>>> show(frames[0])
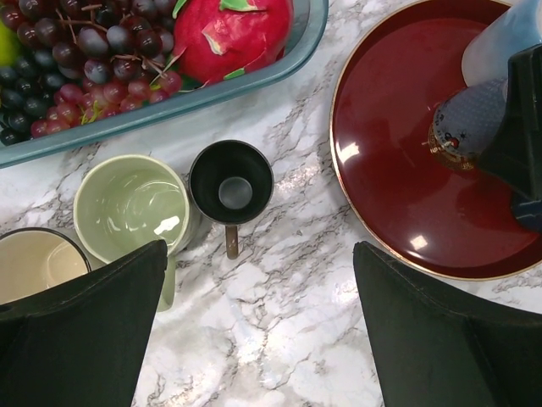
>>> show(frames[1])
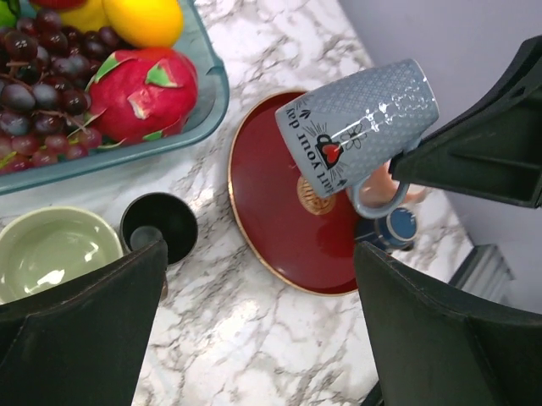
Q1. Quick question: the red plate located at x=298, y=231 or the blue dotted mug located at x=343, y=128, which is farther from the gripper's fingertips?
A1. The red plate

